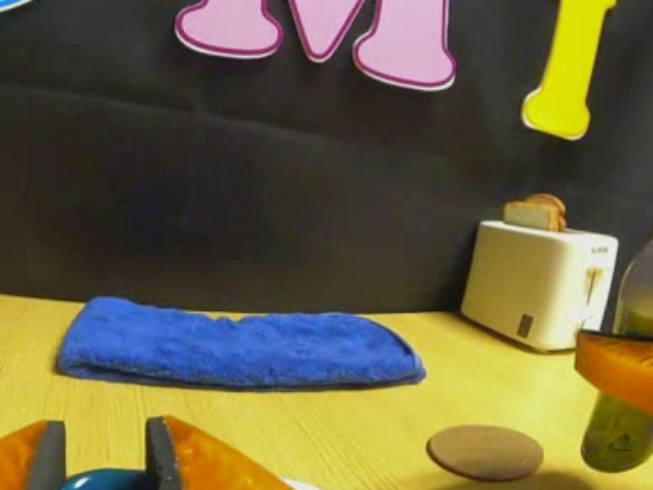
depth from camera for the white toaster seen at (534, 283)
[a] 67.9cm
[b] 36.4cm
[c] 126.7cm
=> [a]
How far back from the lens is the brown coaster seen at (485, 452)?
[a] 25.0cm
[b] 37.8cm
=> [b]
Where along the depth axis is the folded blue towel seen at (239, 347), counting from the camera?
[a] 30.0cm
[b] 50.0cm
=> [b]
Report the depth value at point (189, 285).
[a] 119.8cm
[b] 62.2cm
=> [b]
Can you estimate how far the folded blue towel seen at (239, 347) is from point (58, 404)?
[a] 18.7cm
[b] 9.3cm
=> [a]
Along the viewing direction, how far away is point (254, 275)?
[a] 15.3cm
[b] 65.0cm
[c] 7.4cm
[d] 31.5cm
=> [b]
Checking: how far is point (58, 404) from my camera right now?
[a] 19.9cm
[b] 35.5cm
=> [b]
What distance separates point (254, 275) from the white toaster seen at (534, 283)?
[a] 284.4cm
[b] 72.8cm
[c] 143.9cm
[d] 36.8cm
=> [d]
